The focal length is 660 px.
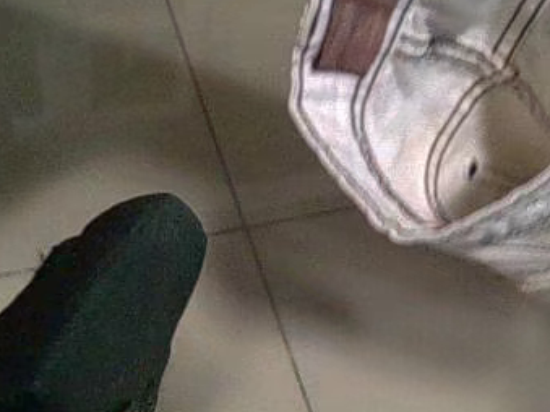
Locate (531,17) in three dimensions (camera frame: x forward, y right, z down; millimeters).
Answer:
(232, 94, -69)

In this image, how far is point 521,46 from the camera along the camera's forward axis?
0.798ft

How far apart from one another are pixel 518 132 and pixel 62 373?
21.4cm

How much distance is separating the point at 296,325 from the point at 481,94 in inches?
26.77

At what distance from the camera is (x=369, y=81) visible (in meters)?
0.271

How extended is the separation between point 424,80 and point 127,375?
217 mm

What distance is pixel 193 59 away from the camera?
1.126 metres

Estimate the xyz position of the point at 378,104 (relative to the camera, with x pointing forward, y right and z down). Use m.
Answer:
(0.276, 0.044, -0.043)

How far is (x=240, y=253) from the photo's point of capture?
37.26 inches

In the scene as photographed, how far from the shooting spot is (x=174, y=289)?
0.308ft

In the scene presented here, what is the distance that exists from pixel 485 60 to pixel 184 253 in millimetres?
195

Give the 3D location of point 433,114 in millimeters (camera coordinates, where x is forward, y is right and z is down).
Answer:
(269, 66, -38)

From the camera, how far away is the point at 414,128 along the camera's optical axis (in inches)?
10.76

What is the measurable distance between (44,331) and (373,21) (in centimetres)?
20.8

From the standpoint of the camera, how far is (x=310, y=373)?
87.2cm

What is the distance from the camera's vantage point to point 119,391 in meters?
0.076

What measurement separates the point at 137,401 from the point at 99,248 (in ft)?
0.061

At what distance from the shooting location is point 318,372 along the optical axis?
876 mm
